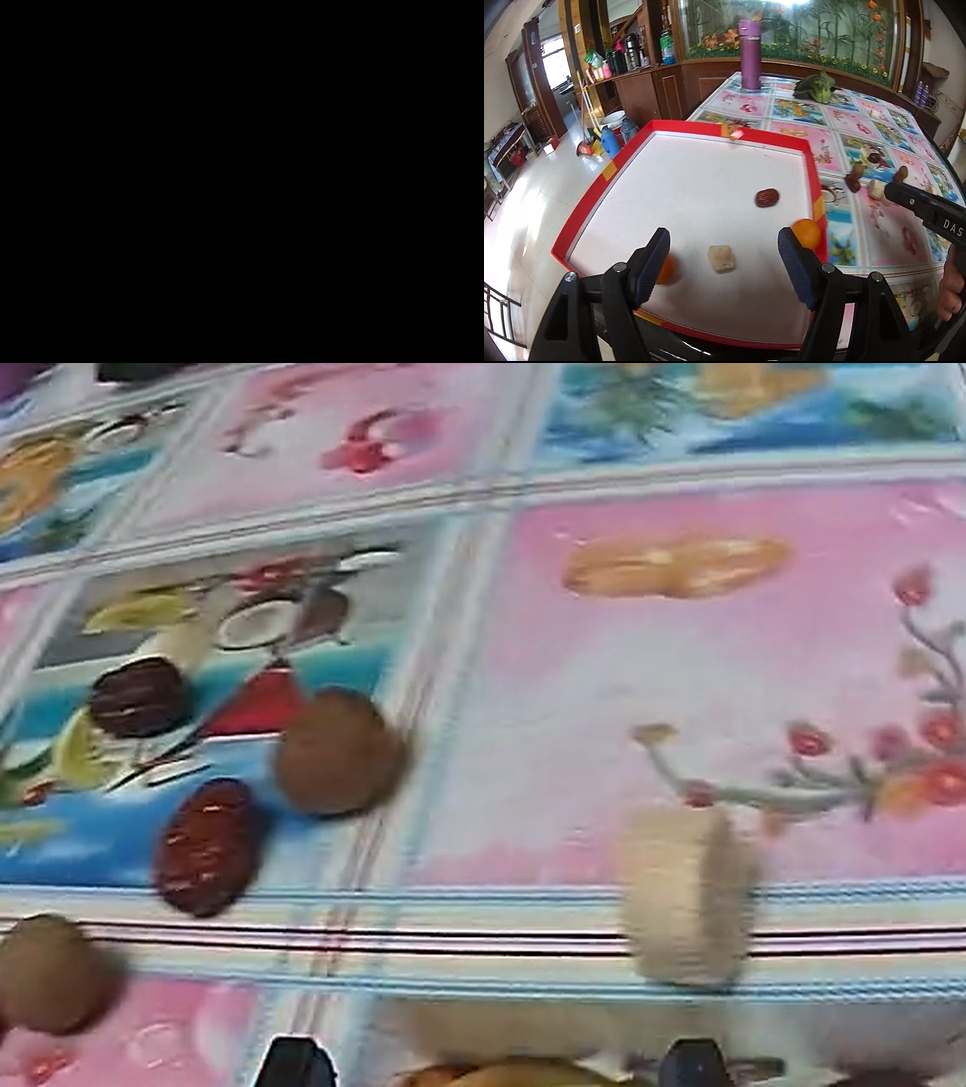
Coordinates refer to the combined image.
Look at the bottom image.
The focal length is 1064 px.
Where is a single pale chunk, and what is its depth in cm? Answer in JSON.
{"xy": [689, 900], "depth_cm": 15.4}
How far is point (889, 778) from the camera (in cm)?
19.0
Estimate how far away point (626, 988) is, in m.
0.173
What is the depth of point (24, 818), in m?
0.249
